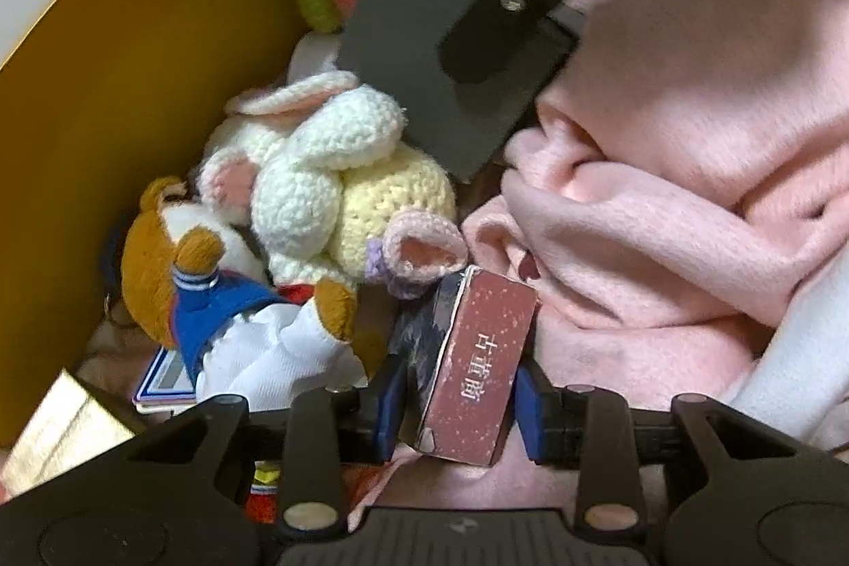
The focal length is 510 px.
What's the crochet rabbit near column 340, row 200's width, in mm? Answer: 62
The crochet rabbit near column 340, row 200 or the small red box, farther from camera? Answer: crochet rabbit
